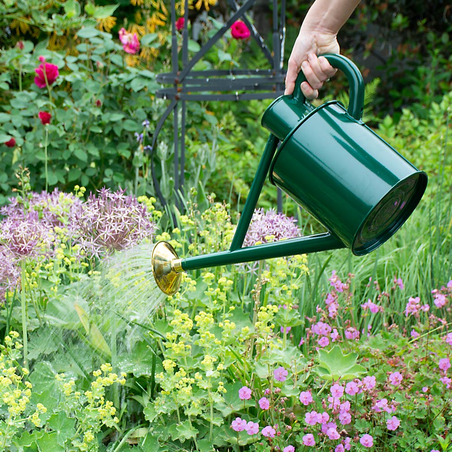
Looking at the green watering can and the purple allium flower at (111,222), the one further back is the purple allium flower.
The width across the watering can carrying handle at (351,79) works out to 0.12 metres.
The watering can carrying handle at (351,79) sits 1.61 metres from the camera.
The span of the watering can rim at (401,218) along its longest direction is 0.20 metres.
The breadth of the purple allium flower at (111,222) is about 0.20 metres.
